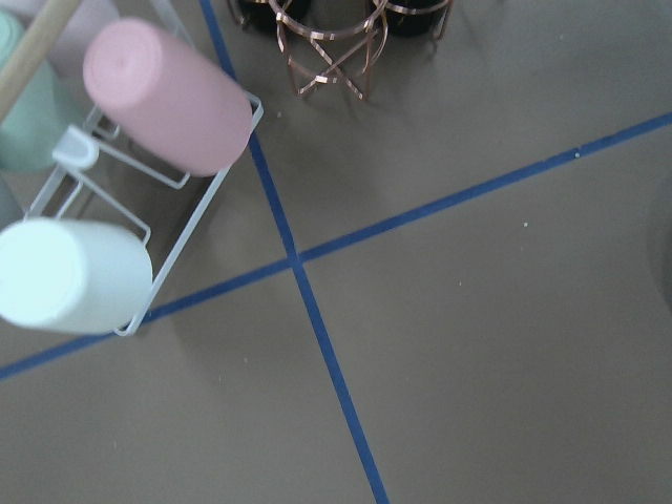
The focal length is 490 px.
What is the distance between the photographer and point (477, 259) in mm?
409

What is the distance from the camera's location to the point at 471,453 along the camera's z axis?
1.300 feet

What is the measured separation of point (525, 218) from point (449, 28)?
0.584ft

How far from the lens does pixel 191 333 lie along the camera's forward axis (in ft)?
1.332

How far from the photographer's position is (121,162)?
16.46 inches

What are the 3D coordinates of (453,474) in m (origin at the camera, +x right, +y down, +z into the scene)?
(0.094, 0.177, 0.395)

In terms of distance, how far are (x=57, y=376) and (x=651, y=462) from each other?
492 mm

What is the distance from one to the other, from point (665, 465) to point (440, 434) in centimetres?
18.4

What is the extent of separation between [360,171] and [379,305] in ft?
0.375

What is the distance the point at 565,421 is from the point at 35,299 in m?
0.391

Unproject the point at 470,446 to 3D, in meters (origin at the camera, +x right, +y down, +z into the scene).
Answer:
(0.109, 0.156, 0.397)

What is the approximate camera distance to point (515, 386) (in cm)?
40.0

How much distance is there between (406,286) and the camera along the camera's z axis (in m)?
0.408

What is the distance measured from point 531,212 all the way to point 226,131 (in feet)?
0.857

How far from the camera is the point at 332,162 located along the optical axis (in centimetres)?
41.7

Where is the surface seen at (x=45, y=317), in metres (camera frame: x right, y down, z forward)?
(-0.158, 0.034, 0.265)

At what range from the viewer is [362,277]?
0.409 metres

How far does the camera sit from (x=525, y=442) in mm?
396
